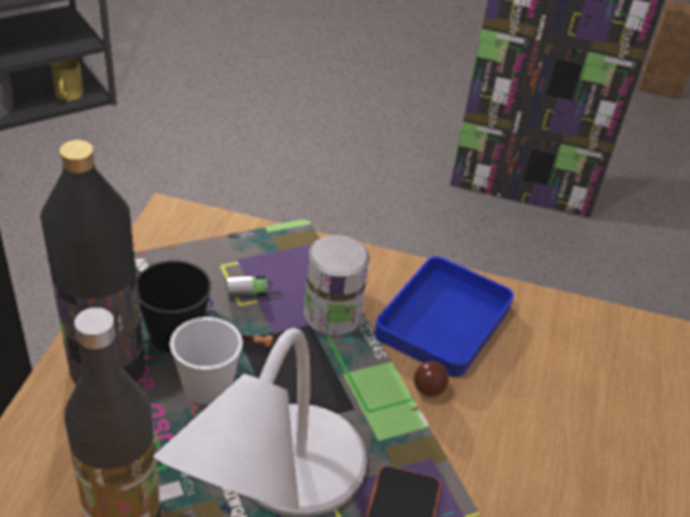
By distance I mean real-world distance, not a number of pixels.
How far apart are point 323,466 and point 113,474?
0.255 metres

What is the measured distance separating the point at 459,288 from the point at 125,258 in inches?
18.97

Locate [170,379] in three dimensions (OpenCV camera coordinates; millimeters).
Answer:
(-207, 144, 1115)

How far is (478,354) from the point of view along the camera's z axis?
118.4 cm

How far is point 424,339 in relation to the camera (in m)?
1.195

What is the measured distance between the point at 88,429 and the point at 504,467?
1.583ft

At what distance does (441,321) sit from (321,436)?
260mm

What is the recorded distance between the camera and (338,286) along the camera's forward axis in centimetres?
113.0

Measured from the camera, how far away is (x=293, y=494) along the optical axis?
0.767 metres

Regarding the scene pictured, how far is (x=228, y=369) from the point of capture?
105.4 centimetres

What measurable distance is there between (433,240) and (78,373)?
4.427ft

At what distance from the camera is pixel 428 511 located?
996 mm

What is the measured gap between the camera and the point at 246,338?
1.165 meters

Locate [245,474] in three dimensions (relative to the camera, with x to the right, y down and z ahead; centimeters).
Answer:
(-7.9, 17.0, 73.5)

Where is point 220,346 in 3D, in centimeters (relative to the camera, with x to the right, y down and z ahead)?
(-14.6, 10.4, 110.7)

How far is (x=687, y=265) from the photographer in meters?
2.321

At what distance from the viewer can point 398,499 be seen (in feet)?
3.295

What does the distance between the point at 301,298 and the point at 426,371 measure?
218 mm
